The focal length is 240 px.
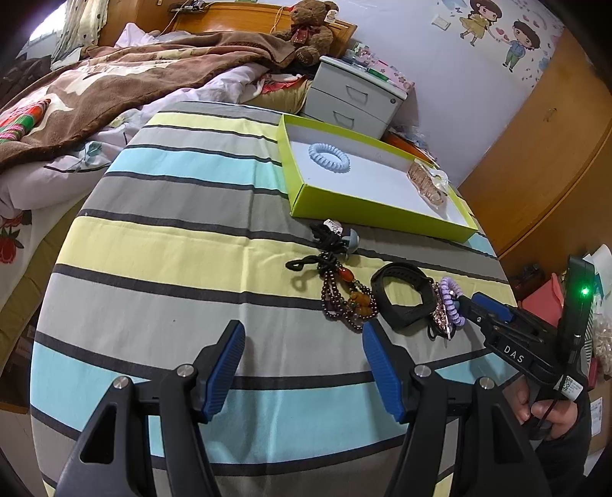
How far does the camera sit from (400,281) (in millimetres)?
199

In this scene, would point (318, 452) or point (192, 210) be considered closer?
point (318, 452)

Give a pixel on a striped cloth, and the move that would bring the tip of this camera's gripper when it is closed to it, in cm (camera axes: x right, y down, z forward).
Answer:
(172, 237), offset (-9.1, -5.3, 1.6)

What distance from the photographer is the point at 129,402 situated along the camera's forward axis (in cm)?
5.2

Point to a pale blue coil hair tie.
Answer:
(329,157)

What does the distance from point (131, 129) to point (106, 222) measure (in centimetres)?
31.6

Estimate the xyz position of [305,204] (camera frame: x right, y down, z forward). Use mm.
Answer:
(2, -47, 184)

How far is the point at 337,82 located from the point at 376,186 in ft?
2.761

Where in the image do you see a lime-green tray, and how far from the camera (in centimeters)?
(375, 214), 20.6 centimeters

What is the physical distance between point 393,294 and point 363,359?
0.217ft

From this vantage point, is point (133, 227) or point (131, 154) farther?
point (131, 154)

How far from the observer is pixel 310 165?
246 millimetres

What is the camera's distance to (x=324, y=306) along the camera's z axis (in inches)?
6.13

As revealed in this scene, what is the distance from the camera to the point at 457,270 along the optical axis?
24.7 cm

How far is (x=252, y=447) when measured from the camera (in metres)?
0.094

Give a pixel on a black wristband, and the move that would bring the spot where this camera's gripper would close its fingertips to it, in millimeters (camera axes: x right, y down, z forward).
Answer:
[404, 294], offset (89, -7, 61)

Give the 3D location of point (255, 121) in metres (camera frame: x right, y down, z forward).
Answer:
(-0.064, -0.193, 0.276)

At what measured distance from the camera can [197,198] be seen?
172mm

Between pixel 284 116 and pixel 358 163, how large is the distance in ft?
0.387

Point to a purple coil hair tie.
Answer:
[448,302]

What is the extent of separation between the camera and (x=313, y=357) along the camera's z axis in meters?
0.136

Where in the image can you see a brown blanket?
(115,84)

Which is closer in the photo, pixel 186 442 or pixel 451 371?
pixel 186 442
